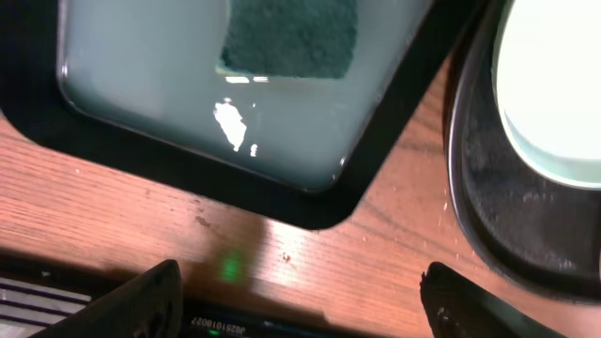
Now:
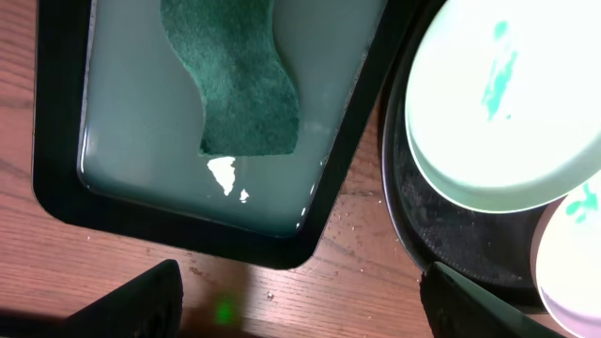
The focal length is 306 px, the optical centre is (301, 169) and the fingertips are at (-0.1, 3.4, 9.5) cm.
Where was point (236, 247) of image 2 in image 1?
[255, 198]
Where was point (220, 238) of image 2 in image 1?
[235, 184]
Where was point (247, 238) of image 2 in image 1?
[268, 188]
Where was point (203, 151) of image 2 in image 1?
[224, 64]
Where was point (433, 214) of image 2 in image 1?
[494, 181]
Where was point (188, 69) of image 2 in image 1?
out of view
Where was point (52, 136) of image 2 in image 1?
[15, 21]
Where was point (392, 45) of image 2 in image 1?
out of view
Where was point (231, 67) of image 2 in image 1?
out of view
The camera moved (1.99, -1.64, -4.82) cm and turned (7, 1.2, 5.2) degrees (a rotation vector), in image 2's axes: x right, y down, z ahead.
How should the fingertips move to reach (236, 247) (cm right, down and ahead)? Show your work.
Match in image 1: (255, 198)
Lens distortion: small
With the camera's turn undone = (255, 198) rotated by (-7, -1.2, -5.2) degrees = (252, 241)
Shift in x = 252 - 236 = 16 px
Pixels from centre = 252 - 301 = -49 px
Depth = (focal length * move right - pixels from centre * move ahead) / shift = (306 * 1.99 - (-49) * (-4.82)) / 16 = (608.94 - 236.18) / 16 = 372.76 / 16 = 23.3 cm
Right of the camera = (x - centre x) * depth / focal length = (236 - 301) * 23.3 / 306 = -4.9 cm
Down from the camera = (y - centre y) * depth / focal length = (247 - 169) * 23.3 / 306 = 5.9 cm
From the fingertips = (right, down, depth) - fingertips = (-4.9, 5.9, 23.3) - (-0.1, 3.4, 9.5) = (-4.8, 2.5, 13.8) cm
Between the fingers? no
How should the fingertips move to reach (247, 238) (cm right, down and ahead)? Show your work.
Match in image 1: (268, 188)
Lens distortion: small
With the camera's turn undone = (268, 188) rotated by (-7, -1.2, -5.2) degrees = (265, 229)
Shift in x = 265 - 247 = 18 px
Pixels from centre = 265 - 301 = -36 px
Depth = (focal length * move right - pixels from centre * move ahead) / shift = (306 * 1.99 - (-36) * (-4.82)) / 18 = (608.94 - 173.52) / 18 = 435.42 / 18 = 24.2 cm
Right of the camera = (x - centre x) * depth / focal length = (247 - 301) * 24.2 / 306 = -4.3 cm
Down from the camera = (y - centre y) * depth / focal length = (238 - 169) * 24.2 / 306 = 5.5 cm
From the fingertips = (right, down, depth) - fingertips = (-4.3, 5.5, 24.2) - (-0.1, 3.4, 9.5) = (-4.2, 2.1, 14.7) cm
Between the fingers? no
